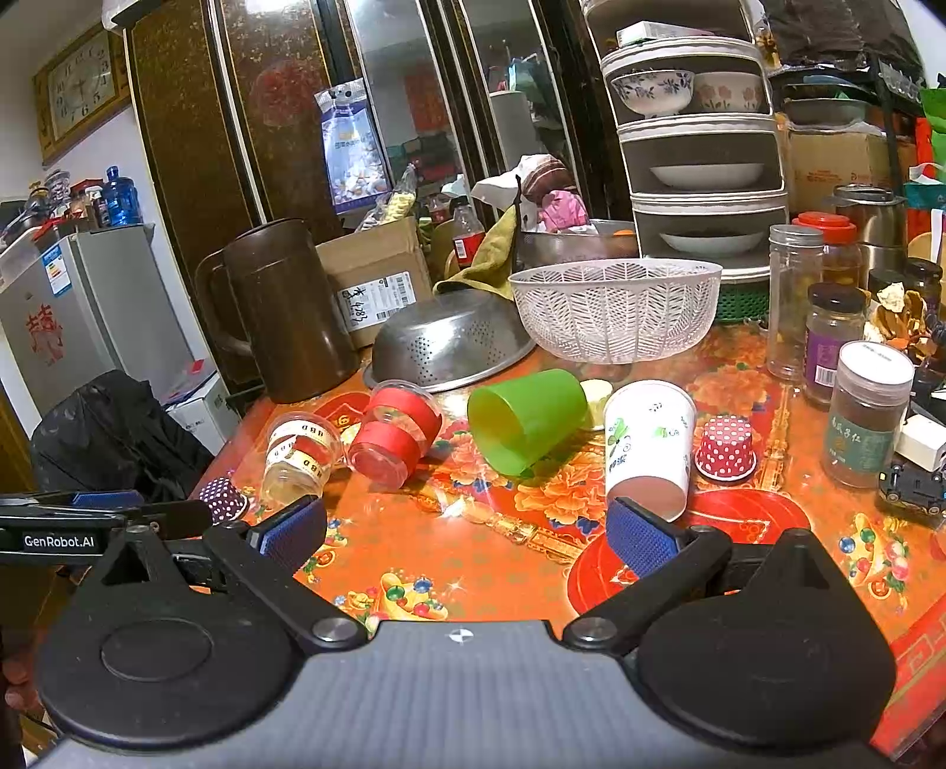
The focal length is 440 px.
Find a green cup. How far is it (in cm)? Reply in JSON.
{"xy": [520, 417], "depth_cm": 30.3}
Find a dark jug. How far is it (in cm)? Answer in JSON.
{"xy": [300, 343], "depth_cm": 57.8}
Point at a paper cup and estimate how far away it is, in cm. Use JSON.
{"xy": [648, 417], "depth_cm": 25.6}
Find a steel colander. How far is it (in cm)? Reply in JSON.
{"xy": [451, 340], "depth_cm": 51.8}
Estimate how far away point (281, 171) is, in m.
0.98
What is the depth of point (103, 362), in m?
1.03
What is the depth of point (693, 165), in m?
0.44
